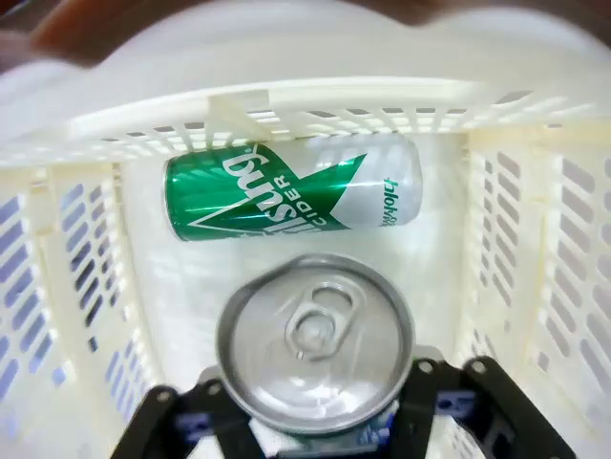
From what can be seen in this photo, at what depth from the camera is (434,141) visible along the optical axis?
0.669 feet

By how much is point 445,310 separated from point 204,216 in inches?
6.92

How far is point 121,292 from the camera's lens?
21.2 centimetres

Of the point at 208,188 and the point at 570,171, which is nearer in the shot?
the point at 570,171

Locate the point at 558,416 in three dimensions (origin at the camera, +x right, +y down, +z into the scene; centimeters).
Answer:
(10.9, 7.9, 10.6)

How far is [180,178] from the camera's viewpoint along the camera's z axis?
0.561 feet

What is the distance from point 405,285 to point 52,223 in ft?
0.72

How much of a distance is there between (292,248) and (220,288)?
60 millimetres

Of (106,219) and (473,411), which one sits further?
(106,219)

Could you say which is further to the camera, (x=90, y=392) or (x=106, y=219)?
(x=106, y=219)

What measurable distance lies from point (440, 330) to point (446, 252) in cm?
6.0

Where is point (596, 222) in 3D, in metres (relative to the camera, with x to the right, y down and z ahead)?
(0.101, -0.004, 0.090)

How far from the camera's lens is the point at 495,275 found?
0.18 metres

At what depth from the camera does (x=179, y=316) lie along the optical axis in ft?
0.79

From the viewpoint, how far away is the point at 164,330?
245 millimetres

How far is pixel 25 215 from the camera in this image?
0.12 m

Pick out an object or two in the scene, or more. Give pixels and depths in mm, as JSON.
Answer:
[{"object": "upright can", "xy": [314, 336], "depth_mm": 105}, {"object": "green can", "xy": [286, 196], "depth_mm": 168}]

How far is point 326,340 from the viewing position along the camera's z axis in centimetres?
10.4
